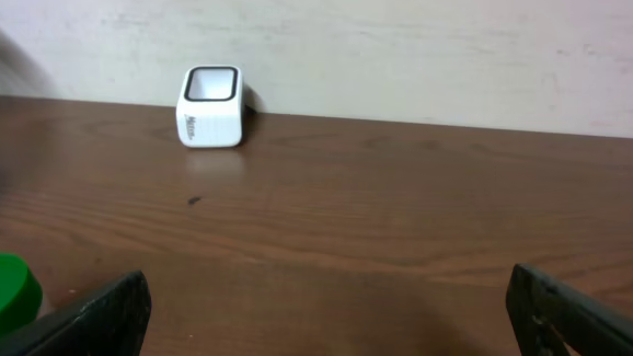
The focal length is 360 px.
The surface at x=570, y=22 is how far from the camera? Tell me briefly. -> 48.2 centimeters.
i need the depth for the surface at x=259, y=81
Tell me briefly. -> Depth: 59.1 centimeters.
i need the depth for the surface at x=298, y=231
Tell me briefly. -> It's roughly 36.1 centimeters from the lens.
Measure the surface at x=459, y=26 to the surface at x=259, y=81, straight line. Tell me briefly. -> roughly 32.1 centimeters
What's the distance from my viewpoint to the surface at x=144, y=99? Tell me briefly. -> Maybe 63.8 centimeters.
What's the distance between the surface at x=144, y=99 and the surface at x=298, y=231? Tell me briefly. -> That's roughly 44.8 centimeters.
